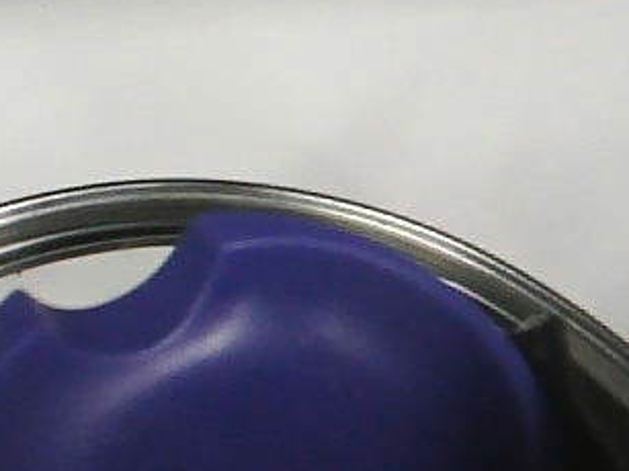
Input: Who's farther from the camera here, point column 234, row 111 or point column 441, row 400?
Output: point column 234, row 111
Input: For the log: distance between point column 613, row 461 and point column 343, row 17? (in millimetres)
Output: 354
Input: Which of the two, point column 193, row 429 or point column 343, row 17, is further from the camera?
Output: point column 343, row 17
Input: Quick one: depth of point column 613, row 461? (in millimetres)
Output: 86
